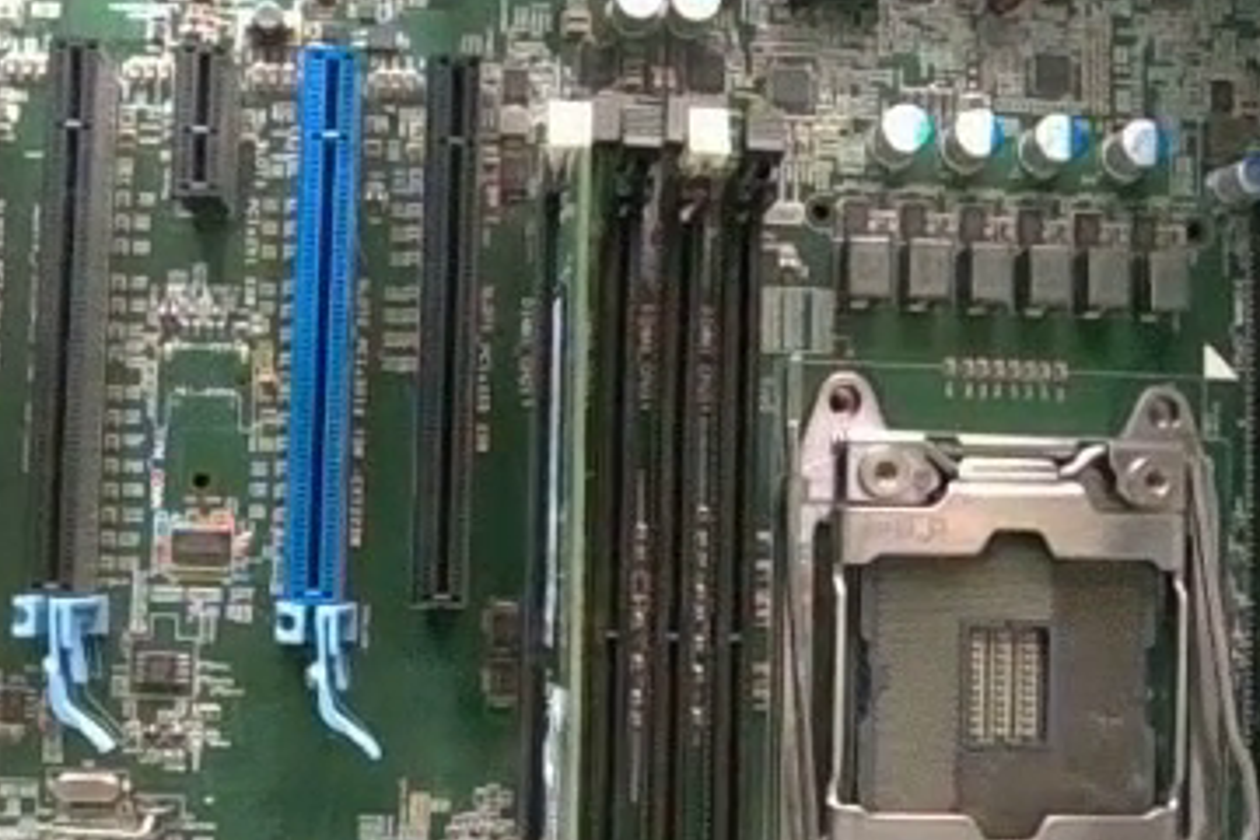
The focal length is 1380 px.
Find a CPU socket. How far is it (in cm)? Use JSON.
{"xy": [992, 761], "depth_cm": 23.0}
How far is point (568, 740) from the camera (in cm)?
20.1
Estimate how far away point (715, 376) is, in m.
0.231
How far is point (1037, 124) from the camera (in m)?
0.238
